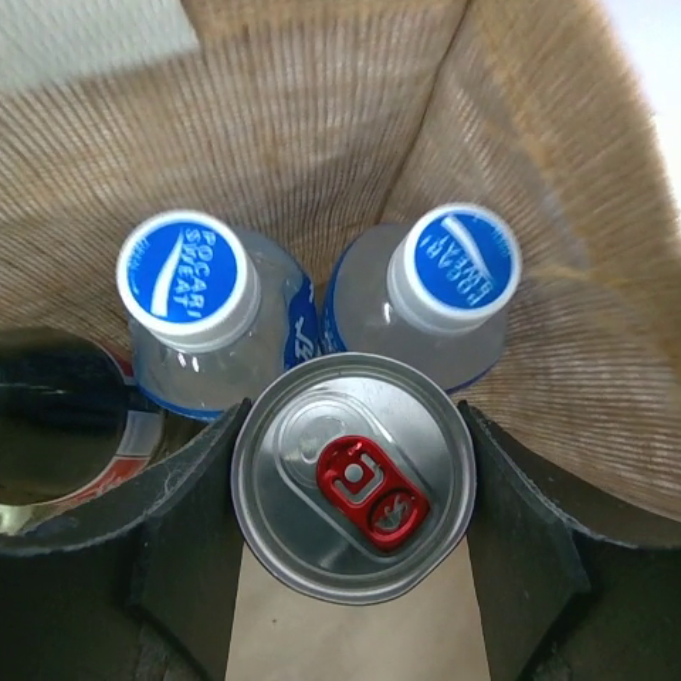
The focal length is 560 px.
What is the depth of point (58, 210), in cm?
14.8
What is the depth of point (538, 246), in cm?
13.7
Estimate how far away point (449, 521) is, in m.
0.116
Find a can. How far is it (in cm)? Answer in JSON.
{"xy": [355, 464], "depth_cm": 11.9}
